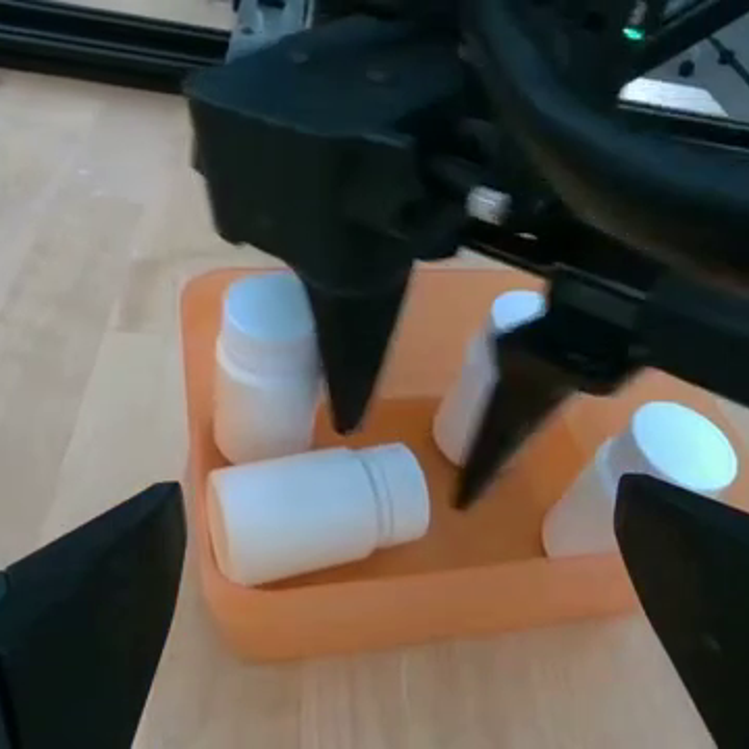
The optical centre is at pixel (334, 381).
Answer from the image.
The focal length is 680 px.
- In centimetres, what are the coordinates of the bottle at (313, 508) in a camera-aligned frame (x right, y down, z forward) whose origin is the gripper's fingertip point?
= (-1.7, 2.2, 10.8)
